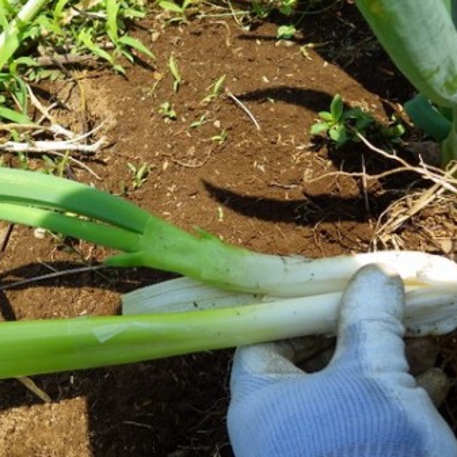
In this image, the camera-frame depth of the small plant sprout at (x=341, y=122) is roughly 58.7 centimetres.
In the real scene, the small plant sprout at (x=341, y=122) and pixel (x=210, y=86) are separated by 10.0 centimetres, point to point.
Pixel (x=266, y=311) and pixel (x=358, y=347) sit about 5.2 centimetres from each other.
